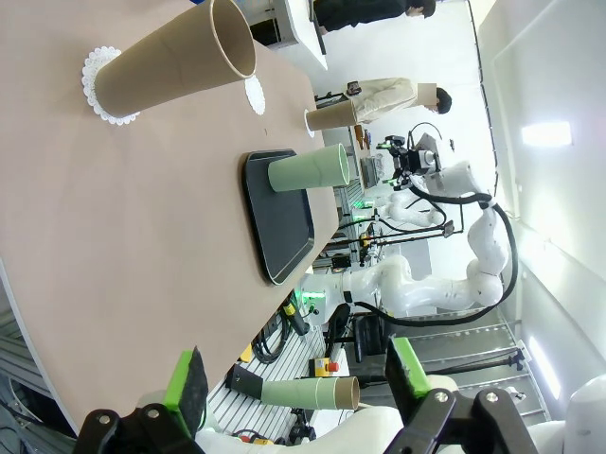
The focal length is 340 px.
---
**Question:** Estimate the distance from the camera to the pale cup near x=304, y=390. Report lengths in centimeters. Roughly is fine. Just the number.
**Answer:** 79

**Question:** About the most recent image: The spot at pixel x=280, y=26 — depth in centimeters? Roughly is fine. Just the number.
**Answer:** 117

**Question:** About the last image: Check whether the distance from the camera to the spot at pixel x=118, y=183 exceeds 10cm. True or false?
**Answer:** true

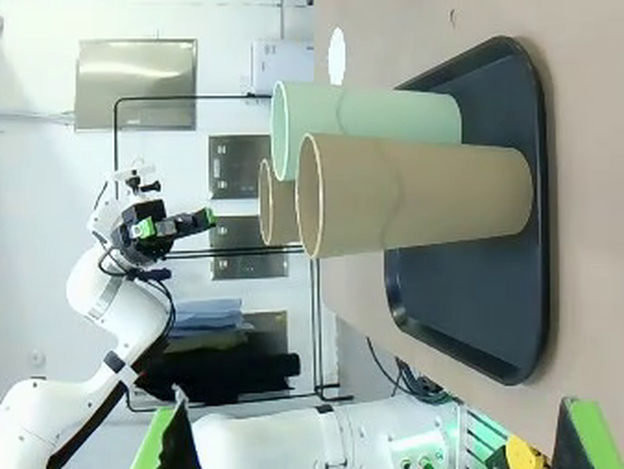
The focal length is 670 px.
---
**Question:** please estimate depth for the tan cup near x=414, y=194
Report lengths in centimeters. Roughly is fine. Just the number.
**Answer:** 43

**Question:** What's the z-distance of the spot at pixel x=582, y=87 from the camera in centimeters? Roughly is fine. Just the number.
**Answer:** 40

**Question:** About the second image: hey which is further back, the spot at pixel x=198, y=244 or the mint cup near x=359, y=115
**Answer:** spot at pixel x=198, y=244

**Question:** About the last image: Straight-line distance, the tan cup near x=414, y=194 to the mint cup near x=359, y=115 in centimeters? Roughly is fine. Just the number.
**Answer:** 14

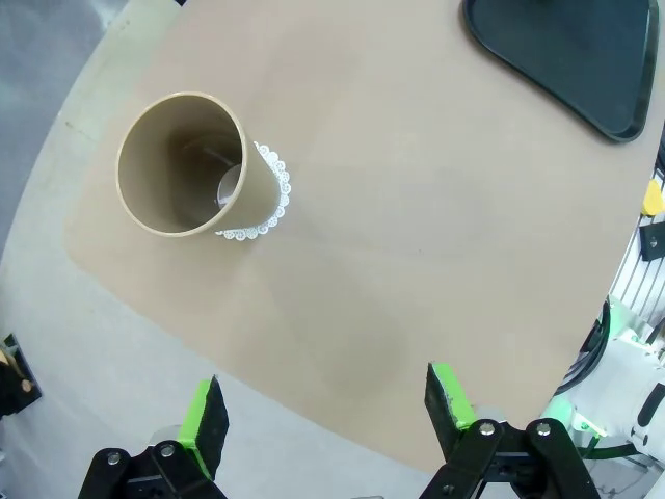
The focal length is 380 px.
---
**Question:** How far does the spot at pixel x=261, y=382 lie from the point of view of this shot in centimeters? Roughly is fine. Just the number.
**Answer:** 37

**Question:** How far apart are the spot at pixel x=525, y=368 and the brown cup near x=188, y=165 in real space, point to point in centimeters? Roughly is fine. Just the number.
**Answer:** 38

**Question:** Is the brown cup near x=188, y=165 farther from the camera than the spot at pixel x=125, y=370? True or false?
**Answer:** false

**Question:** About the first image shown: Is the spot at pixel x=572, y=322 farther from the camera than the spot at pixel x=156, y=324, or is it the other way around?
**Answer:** spot at pixel x=572, y=322

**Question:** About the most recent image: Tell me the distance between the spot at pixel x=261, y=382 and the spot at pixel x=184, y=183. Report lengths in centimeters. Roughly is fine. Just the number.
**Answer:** 21

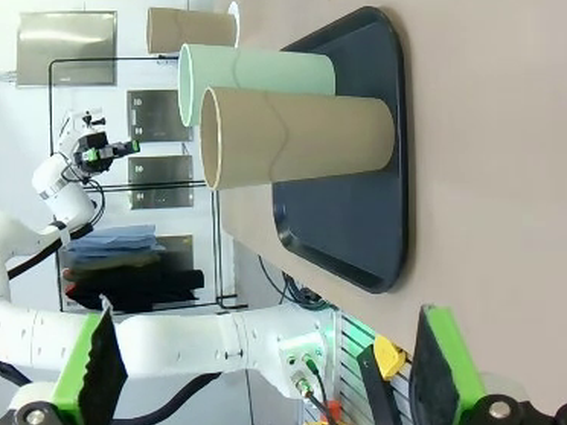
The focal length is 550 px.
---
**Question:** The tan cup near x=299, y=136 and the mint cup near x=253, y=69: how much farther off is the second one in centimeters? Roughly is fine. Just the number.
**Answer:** 10

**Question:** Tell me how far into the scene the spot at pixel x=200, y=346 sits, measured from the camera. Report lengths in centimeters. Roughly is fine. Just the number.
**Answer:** 94

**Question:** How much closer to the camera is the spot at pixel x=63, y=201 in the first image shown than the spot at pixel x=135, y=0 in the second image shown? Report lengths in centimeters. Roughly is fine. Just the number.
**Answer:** 399

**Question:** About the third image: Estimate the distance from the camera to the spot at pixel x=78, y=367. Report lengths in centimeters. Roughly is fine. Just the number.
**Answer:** 124

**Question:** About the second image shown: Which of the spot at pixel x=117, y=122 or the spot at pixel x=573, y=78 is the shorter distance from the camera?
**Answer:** spot at pixel x=573, y=78

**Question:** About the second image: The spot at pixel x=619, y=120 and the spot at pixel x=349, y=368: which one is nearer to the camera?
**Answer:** spot at pixel x=619, y=120

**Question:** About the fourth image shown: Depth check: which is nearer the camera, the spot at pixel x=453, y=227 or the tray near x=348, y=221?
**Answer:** spot at pixel x=453, y=227

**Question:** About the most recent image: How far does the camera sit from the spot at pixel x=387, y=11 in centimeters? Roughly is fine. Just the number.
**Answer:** 47

